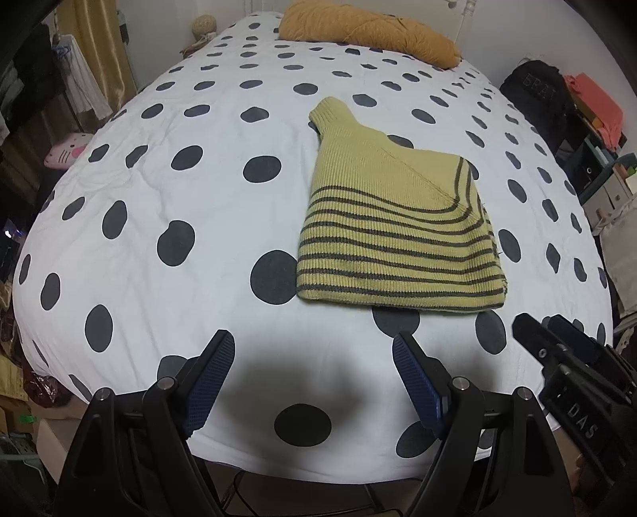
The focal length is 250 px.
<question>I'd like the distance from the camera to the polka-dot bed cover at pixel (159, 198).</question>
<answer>31.3 centimeters.</answer>
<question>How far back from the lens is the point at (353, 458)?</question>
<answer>21.4 centimeters.</answer>
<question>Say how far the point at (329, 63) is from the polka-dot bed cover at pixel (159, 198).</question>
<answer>66.3 centimeters.</answer>
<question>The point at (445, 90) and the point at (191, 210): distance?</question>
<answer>87.3 centimeters.</answer>
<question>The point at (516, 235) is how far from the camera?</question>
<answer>34.5 centimeters.</answer>
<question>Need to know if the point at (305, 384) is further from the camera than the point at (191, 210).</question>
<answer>No.</answer>
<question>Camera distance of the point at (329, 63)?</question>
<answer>57.6 centimeters.</answer>
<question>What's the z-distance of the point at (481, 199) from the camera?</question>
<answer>37.0 centimeters.</answer>
